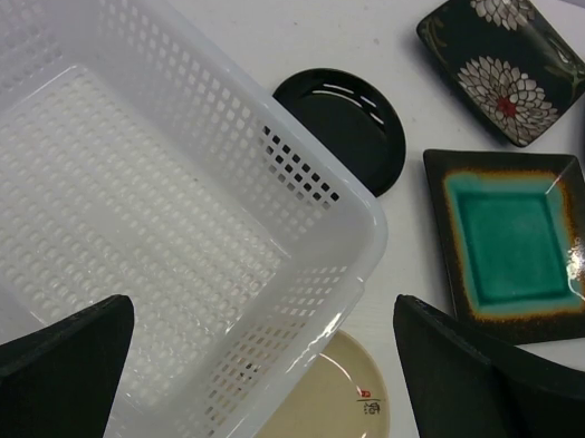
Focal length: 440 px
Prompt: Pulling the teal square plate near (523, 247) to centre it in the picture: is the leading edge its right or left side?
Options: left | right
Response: left

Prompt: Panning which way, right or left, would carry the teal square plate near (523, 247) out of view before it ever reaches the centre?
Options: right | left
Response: left

